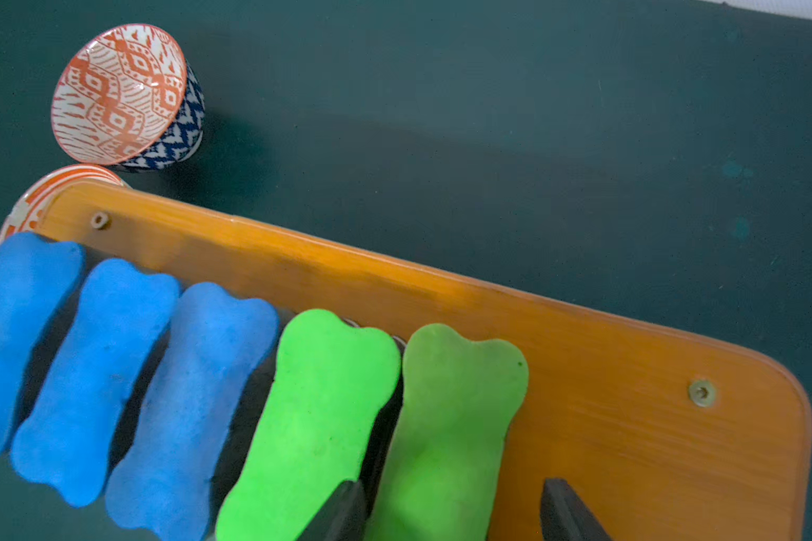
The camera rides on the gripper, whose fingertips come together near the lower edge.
(1) Relative to the gripper's current aim, how far over and up or down is the green eraser at <466, 380>? No need to be exact. Say it as you would aloud.
Solution: right by zero centimetres, up by three centimetres
(2) Would a 5 centimetres advance of the TCP along its approach vector fall short of the blue eraser at <62, 439>? Return a boolean.
Solution: false
(3) How far is the blue eraser at <62, 439> displaced sideways from the gripper fingers? No need to be exact. Say it as you would aloud.
Solution: left by twelve centimetres
